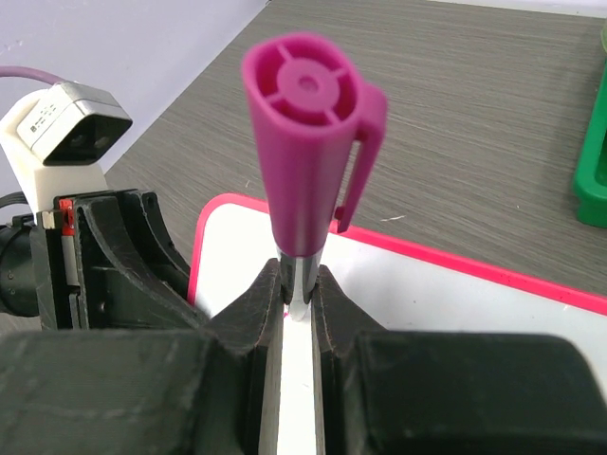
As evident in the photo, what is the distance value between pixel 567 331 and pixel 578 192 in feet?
0.613

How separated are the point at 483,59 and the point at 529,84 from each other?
0.221 feet

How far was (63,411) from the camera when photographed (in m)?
0.030

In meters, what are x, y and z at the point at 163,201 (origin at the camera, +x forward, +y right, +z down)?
(0.494, -0.188, -0.034)

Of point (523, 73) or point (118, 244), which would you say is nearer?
point (118, 244)

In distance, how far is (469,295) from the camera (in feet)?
0.489

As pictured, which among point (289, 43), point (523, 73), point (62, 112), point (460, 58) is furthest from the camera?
point (460, 58)

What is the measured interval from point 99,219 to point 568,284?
338 mm

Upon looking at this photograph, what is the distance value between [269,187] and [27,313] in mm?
233

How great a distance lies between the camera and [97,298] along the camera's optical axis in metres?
0.201

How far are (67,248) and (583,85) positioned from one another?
477 mm

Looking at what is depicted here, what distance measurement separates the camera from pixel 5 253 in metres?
0.213

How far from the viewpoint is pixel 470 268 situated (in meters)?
0.147

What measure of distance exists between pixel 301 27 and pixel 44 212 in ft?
1.727

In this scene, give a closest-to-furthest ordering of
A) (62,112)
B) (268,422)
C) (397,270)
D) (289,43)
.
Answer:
(289,43)
(268,422)
(397,270)
(62,112)

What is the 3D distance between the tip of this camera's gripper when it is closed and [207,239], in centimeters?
8.8

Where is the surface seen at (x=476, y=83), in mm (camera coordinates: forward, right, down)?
(423, 197, -164)

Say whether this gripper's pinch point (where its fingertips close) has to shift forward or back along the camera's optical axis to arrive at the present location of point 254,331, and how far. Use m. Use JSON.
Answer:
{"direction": "back", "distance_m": 0.070}

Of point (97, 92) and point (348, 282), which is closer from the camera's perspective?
point (348, 282)

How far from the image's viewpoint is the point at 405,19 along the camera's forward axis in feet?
1.703

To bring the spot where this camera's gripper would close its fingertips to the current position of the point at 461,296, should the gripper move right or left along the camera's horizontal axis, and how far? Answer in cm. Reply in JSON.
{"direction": "right", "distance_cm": 6.7}

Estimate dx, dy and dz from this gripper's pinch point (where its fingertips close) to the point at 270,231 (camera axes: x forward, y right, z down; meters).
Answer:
(0.046, -0.015, -0.015)

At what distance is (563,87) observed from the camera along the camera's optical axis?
0.383m

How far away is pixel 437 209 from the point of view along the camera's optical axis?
14.27 inches

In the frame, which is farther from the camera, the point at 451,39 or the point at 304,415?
the point at 451,39

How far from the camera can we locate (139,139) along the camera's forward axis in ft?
1.903

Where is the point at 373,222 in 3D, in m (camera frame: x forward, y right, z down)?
(0.378, 0.069, -0.005)
